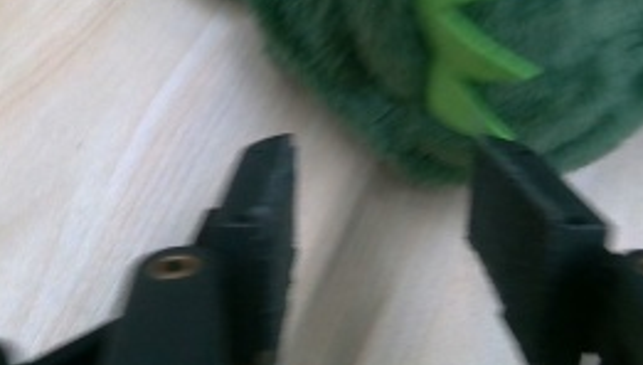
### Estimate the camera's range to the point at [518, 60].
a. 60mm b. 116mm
b

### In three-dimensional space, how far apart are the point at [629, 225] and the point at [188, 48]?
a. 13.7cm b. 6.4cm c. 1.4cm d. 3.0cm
a

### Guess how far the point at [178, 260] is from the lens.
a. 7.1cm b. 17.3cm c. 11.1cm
a

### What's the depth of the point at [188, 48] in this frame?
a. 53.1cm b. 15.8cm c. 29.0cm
b

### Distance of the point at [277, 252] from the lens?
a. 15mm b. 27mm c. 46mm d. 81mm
d

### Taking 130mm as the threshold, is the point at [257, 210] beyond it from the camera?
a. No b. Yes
a

